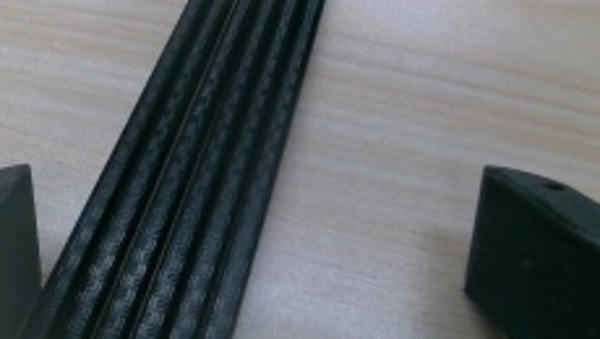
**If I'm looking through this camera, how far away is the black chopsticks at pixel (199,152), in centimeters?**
11.3 centimeters

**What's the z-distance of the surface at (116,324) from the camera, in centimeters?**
9.3 centimeters

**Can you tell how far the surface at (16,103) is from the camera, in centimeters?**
11.4 centimeters

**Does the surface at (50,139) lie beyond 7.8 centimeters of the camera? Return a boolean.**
True

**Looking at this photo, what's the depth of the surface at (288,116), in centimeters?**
11.9 centimeters

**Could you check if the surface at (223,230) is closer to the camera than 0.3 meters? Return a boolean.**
True

